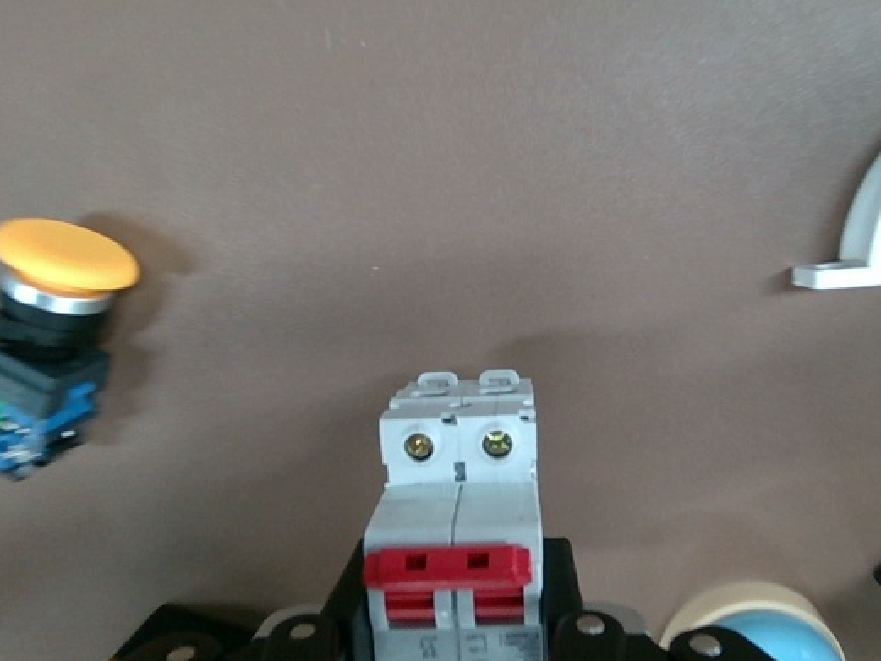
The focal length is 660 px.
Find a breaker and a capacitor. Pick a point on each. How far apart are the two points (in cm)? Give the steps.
Breaker: at (459, 499), depth ≈ 14.5 cm
Capacitor: at (793, 643), depth ≈ 21.0 cm
Offset in the image plane ≈ 12.2 cm
Depth offset = 21.0 - 14.5 = 6.5 cm
Total distance = √(offset in the image plane² + depth offset²) = √(12.2² + 6.5²) = 13.8 cm
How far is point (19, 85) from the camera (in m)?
0.21
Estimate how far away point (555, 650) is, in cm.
11.0
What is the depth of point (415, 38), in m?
0.20
